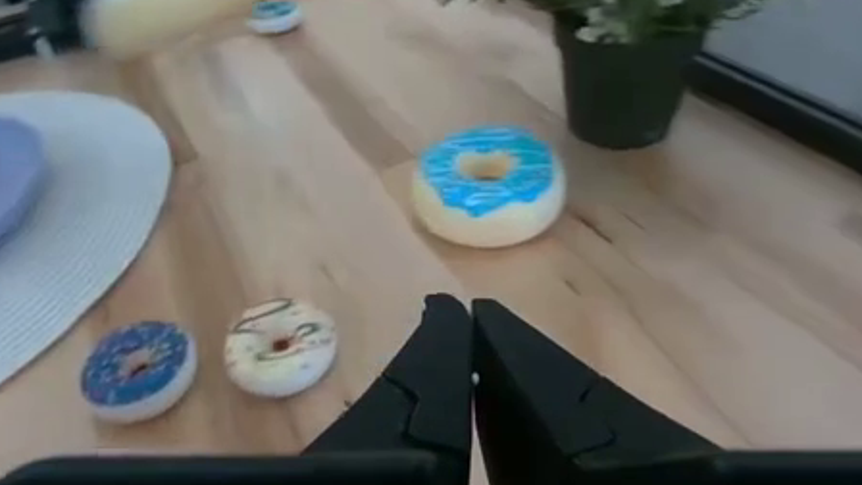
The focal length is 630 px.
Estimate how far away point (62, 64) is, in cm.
57.1
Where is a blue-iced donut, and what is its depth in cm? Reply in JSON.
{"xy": [489, 174], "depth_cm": 33.8}
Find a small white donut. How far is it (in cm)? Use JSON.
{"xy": [283, 333], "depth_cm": 27.2}
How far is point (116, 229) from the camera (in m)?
0.365
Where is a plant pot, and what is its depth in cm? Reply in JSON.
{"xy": [622, 76], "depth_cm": 34.1}
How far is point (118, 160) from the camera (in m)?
0.423
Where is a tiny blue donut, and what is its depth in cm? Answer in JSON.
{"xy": [139, 372], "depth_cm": 26.4}
